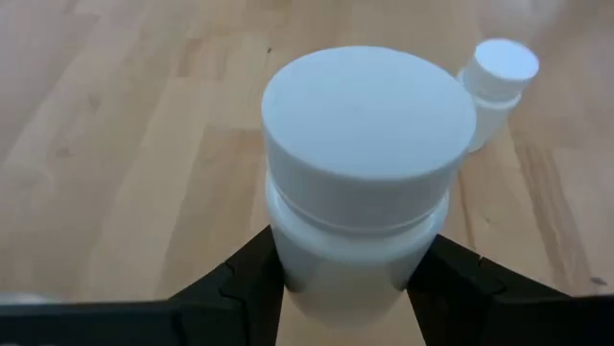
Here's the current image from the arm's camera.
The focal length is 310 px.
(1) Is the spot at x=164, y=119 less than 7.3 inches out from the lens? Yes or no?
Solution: no
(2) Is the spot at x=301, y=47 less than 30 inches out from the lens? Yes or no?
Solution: yes
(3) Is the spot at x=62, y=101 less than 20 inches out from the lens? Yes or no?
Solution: yes
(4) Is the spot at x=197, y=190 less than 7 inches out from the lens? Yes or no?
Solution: no
